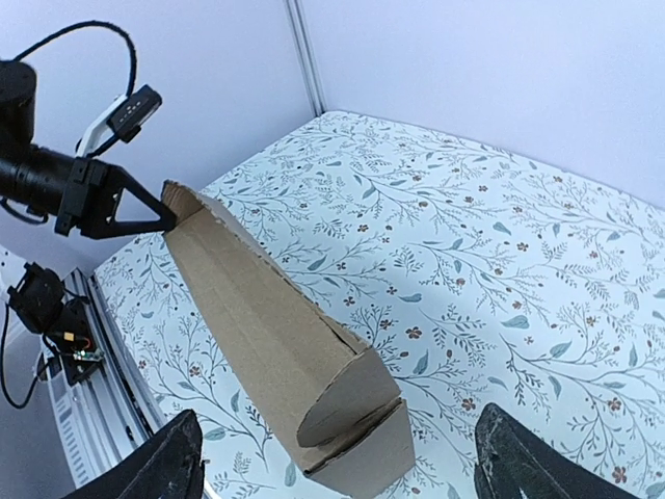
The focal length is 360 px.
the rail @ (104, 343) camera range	462 mm
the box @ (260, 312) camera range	246 mm
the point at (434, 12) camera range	534 mm
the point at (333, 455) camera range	161 mm
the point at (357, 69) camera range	759 mm
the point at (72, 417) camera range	370 mm
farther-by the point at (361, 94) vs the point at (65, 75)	332 mm
